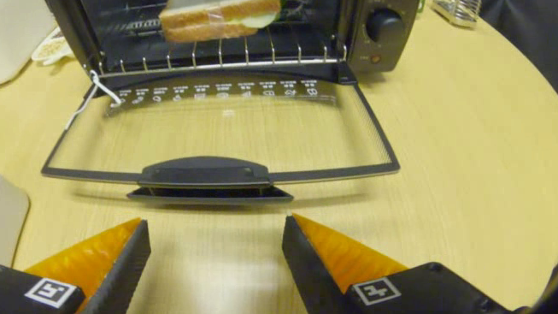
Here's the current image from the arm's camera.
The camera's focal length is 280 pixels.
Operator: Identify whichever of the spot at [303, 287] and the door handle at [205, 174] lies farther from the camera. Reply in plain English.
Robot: Looks like the door handle at [205, 174].
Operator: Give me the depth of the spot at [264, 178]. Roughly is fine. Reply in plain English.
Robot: 164 mm.
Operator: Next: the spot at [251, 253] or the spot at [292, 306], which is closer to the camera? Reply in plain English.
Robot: Looks like the spot at [292, 306].
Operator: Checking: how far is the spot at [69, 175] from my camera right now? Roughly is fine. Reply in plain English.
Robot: It's roughly 161 mm from the lens.
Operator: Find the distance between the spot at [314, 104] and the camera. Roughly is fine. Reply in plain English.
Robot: Roughly 255 mm from the viewpoint.
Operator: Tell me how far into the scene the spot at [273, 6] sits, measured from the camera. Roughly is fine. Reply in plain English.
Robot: I'd say 217 mm.
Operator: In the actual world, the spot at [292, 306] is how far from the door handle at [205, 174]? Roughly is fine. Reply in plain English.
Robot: Around 116 mm, point to point.
